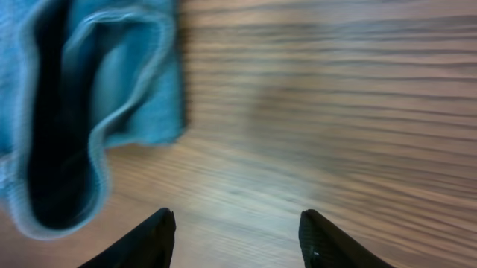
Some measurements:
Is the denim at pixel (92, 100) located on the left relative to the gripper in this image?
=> yes
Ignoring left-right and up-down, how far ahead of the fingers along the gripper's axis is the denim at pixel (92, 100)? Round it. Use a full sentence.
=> Measured along the approach axis, the fingertips are short of the denim at pixel (92, 100) by 13 centimetres.
